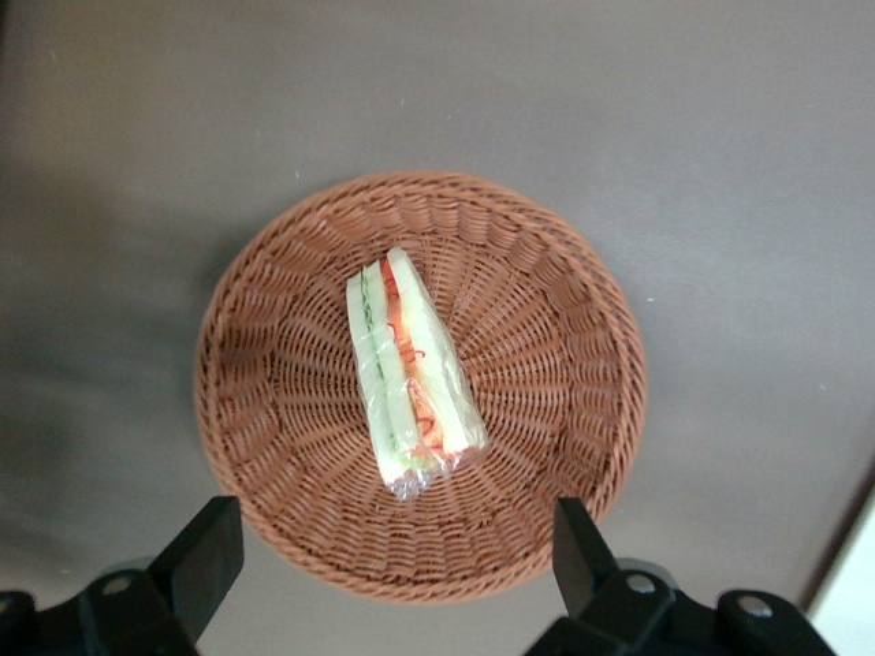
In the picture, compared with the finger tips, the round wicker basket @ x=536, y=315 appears higher.
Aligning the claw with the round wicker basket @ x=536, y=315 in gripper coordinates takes 80 mm to the right and 31 mm up.
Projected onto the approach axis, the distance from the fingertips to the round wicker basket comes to 218 mm.
